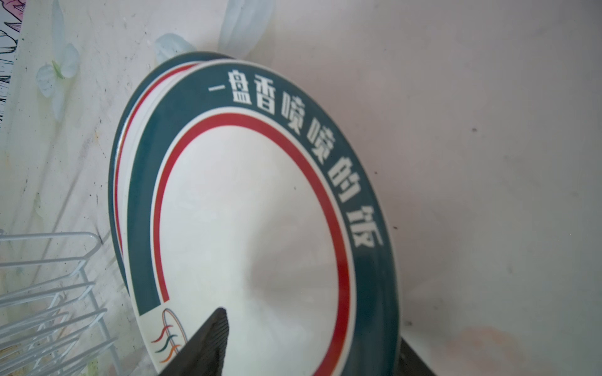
Q: What's the approach-axis offset to the top plate @ [260, 228] from the fingertips?
A: 1.0 inches.
Q: Is the top plate @ [260, 228] left or right of the gripper, and by how much?
A: Left 0.6 inches.
